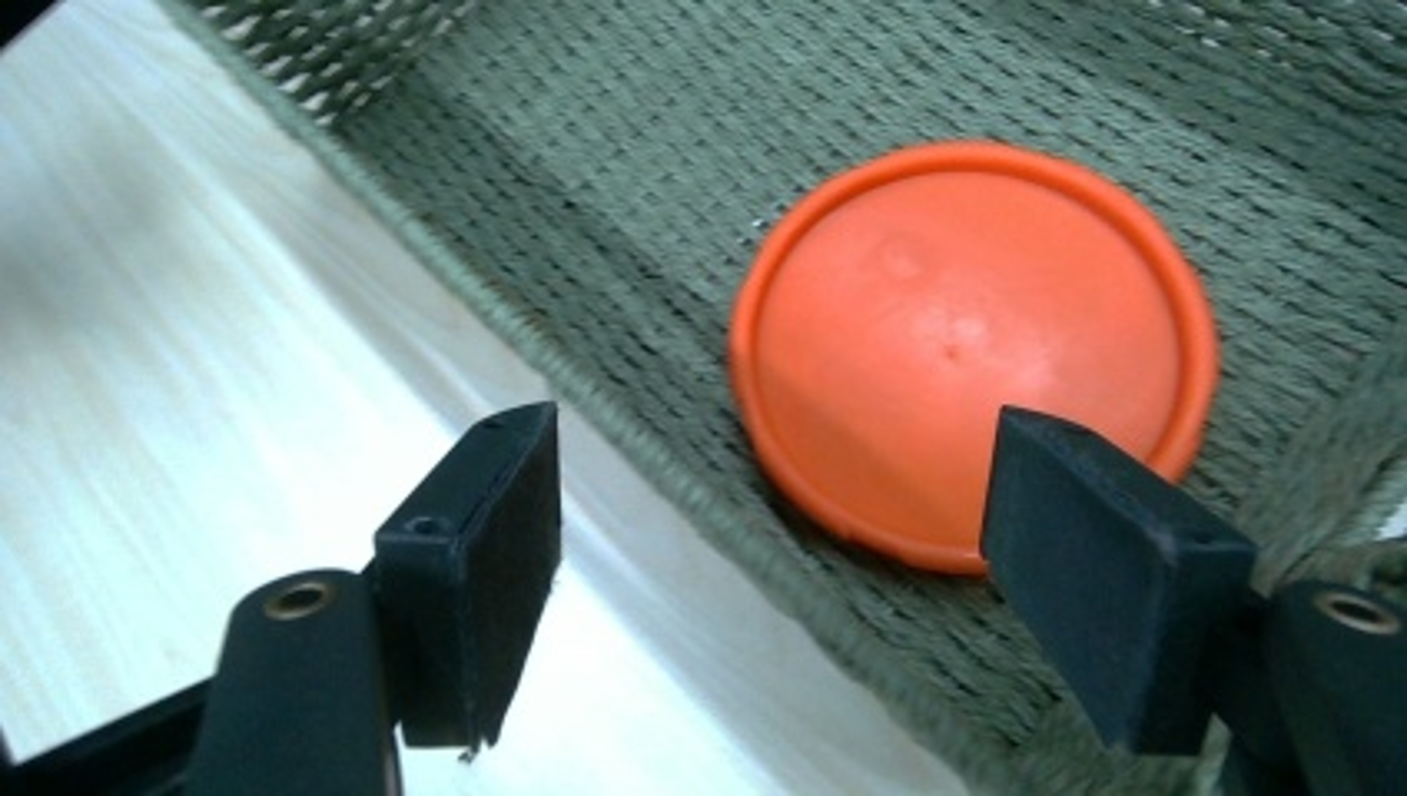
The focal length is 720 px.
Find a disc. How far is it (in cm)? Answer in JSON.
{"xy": [970, 339], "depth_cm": 23.7}
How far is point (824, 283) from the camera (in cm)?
25.4
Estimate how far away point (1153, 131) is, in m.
0.263
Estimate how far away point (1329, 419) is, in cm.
21.7
